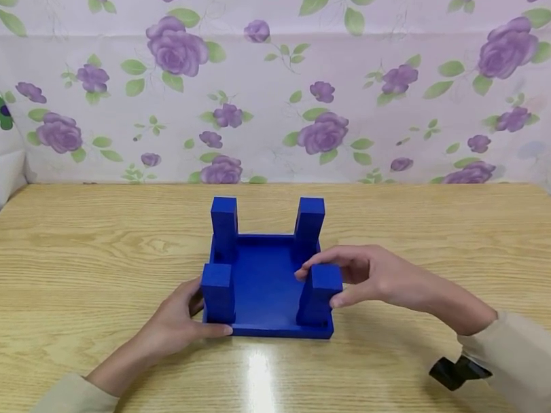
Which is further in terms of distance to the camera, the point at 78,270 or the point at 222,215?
the point at 78,270

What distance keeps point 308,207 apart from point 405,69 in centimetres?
27.5

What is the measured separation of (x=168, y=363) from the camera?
39.6 centimetres

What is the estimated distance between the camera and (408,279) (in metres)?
0.343

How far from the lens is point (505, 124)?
2.015ft

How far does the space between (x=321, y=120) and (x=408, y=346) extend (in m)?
0.392

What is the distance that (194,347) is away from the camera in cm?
41.3

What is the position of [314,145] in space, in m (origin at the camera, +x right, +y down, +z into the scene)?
(0.067, -0.121, 0.615)

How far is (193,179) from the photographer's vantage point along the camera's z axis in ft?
2.076

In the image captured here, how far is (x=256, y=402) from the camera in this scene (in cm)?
37.7

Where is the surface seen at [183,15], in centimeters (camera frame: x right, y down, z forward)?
(-12.2, -28.2, 43.6)

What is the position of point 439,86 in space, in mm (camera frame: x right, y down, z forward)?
(241, -198, 543)

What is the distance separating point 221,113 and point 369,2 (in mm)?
257

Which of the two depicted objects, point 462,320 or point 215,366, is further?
point 215,366

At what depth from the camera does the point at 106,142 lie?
55.5cm

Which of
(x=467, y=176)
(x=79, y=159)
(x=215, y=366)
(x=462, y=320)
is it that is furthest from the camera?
(x=467, y=176)

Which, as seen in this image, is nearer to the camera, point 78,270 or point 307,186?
point 78,270

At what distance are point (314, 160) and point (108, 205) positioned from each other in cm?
39.6

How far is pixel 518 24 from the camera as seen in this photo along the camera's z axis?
1.620 feet

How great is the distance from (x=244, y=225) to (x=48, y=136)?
0.381 metres

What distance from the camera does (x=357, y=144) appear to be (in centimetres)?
61.8

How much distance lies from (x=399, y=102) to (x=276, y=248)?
1.041ft

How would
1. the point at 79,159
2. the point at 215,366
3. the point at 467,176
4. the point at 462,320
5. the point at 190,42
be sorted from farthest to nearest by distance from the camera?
the point at 467,176, the point at 79,159, the point at 190,42, the point at 215,366, the point at 462,320
